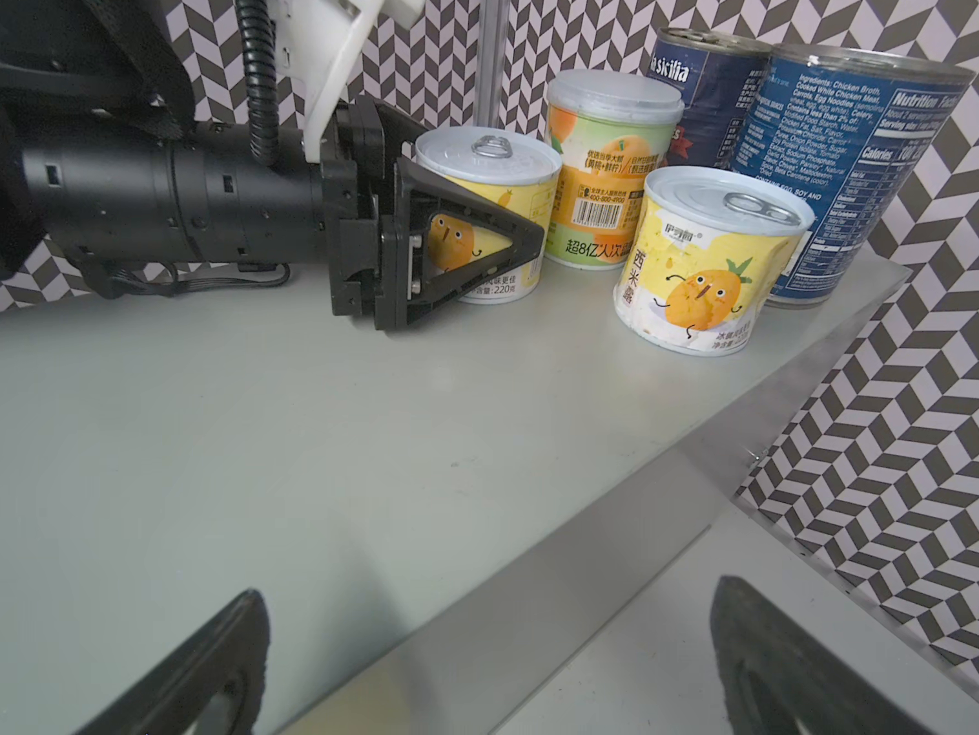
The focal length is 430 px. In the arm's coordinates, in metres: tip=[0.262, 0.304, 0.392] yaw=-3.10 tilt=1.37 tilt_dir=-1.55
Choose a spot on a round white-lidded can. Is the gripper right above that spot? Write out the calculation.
Round white-lidded can: at (721, 224)
Where the gripper would land: (464, 676)
Gap right in the image ~ 0.101 m
Gap up in the image ~ 0.135 m
Image right, in the arm's axes = (cos(yaw), sin(yaw)) = (cos(-3.10), sin(-3.10)) = (-0.999, -0.042)
Image up, in the arm's axes = (-sin(yaw), cos(yaw)) = (0.042, -0.999)
Move = gap right * image right + gap up * image up = 0.101 * (-0.999, -0.042) + 0.135 * (0.042, -0.999) = (-0.095, -0.139) m
Target = tip + move = (0.262, 0.304) + (-0.095, -0.139) = (0.167, 0.165) m
Distance to move = sqrt((-0.095)**2 + (-0.139)**2) = 0.168 m
Lined up (within 0.02 m)? 0.168 >= 0.02, so no
